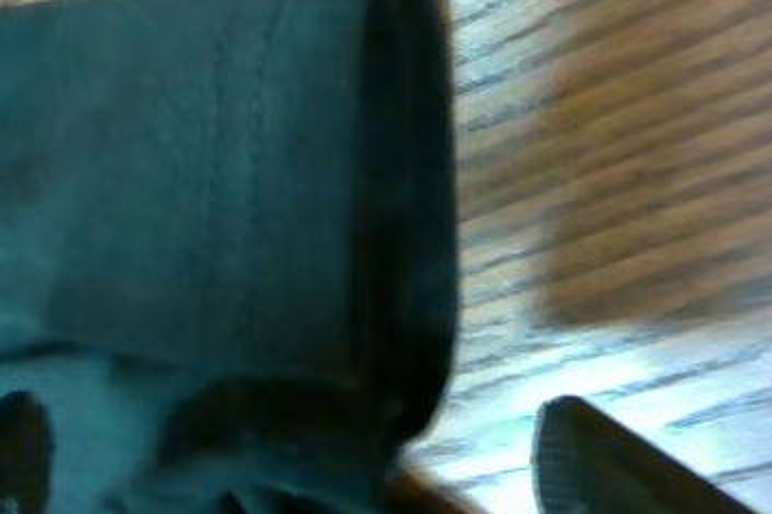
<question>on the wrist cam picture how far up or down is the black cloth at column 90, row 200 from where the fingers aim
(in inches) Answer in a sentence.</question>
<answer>You need 0.7 inches up.</answer>
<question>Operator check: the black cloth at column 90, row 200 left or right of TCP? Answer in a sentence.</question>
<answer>It's left for the black cloth at column 90, row 200.</answer>
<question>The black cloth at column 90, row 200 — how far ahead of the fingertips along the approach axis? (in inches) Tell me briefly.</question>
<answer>Around 1.4 inches forward.</answer>
